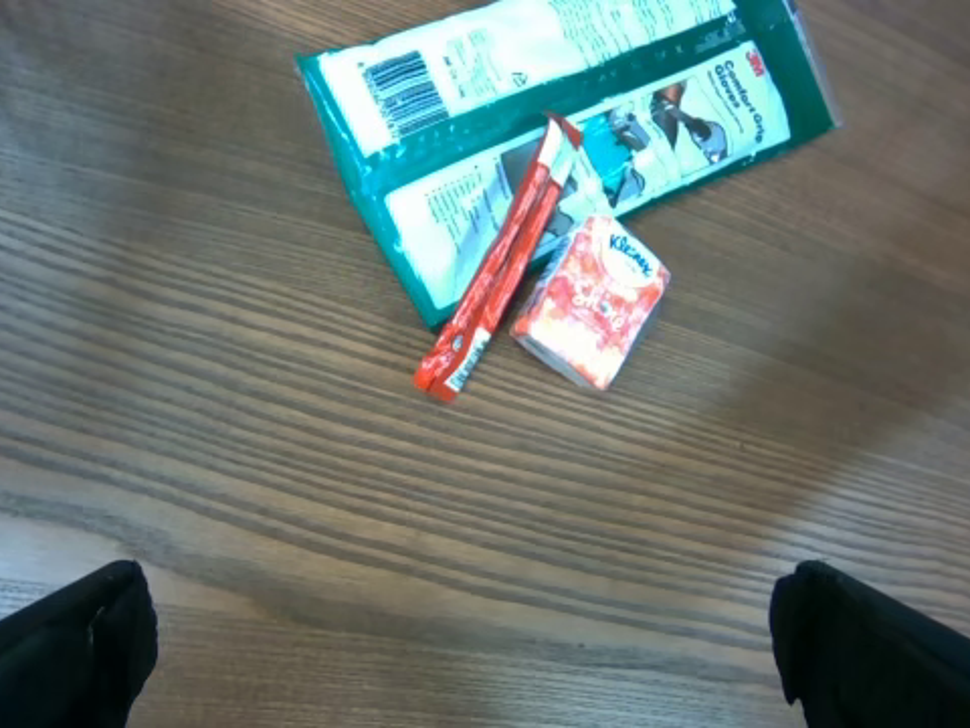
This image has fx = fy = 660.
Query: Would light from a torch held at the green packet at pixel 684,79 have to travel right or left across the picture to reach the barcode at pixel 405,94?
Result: Left
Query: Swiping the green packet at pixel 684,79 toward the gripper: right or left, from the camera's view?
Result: Left
